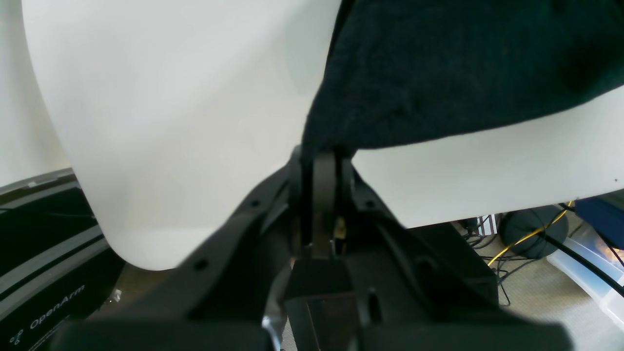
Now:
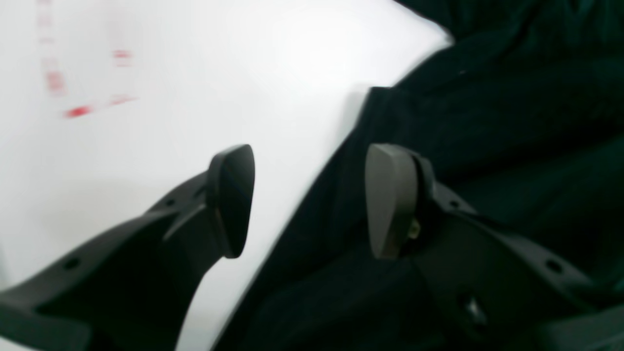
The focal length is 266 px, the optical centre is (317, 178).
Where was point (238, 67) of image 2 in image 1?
out of view
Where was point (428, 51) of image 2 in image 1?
out of view
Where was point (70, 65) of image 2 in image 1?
out of view
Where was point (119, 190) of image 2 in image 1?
out of view
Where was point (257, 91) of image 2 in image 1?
out of view
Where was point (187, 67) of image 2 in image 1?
out of view
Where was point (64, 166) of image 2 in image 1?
out of view
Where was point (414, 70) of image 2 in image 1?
out of view
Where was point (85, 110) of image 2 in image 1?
out of view
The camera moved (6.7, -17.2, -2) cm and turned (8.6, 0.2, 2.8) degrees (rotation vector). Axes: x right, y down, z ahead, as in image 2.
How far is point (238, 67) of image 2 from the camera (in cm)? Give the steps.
Match in image 1: out of view, so can't triangulate
Depth ≈ 21.8 cm
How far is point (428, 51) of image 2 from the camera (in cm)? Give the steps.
Match in image 1: out of view, so can't triangulate
Depth ≈ 19.7 cm
